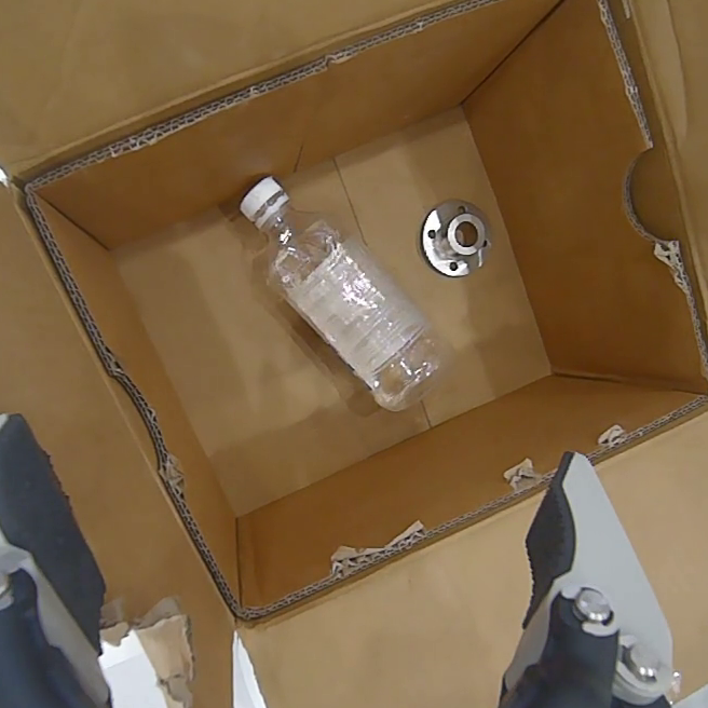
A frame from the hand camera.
Please report the distance between the lens and the bottle.
[a] 353mm
[b] 735mm
[c] 169mm
[d] 81mm

a

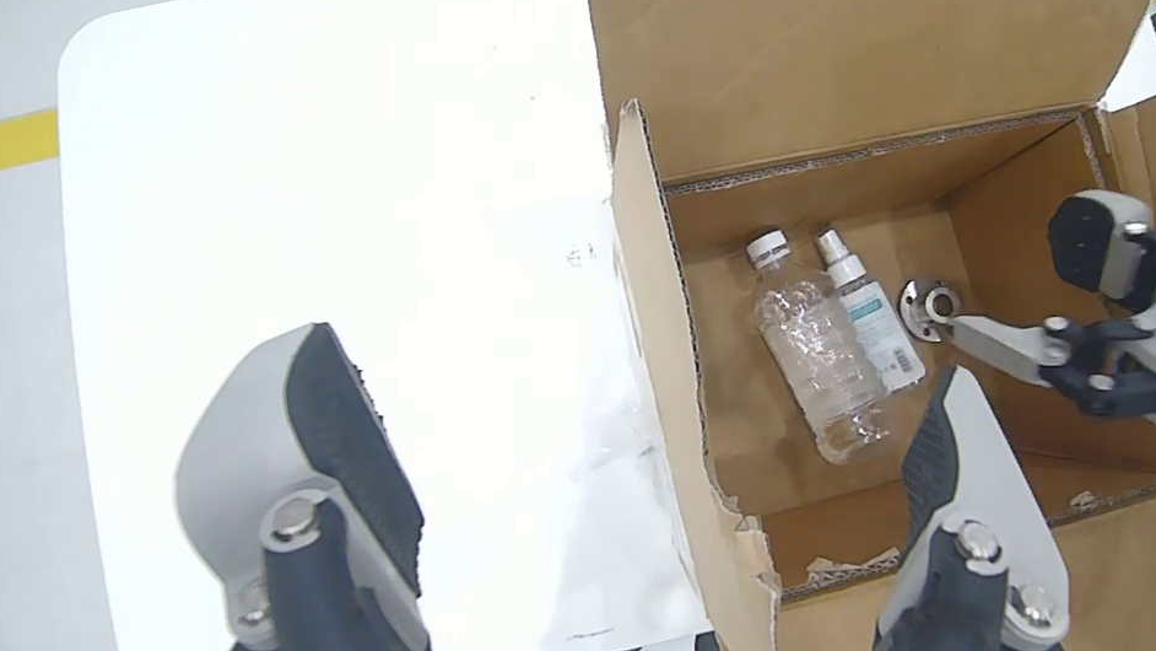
Please report the distance between the lens and the bottle at pixel (798, 312).
[a] 447mm
[b] 659mm

a

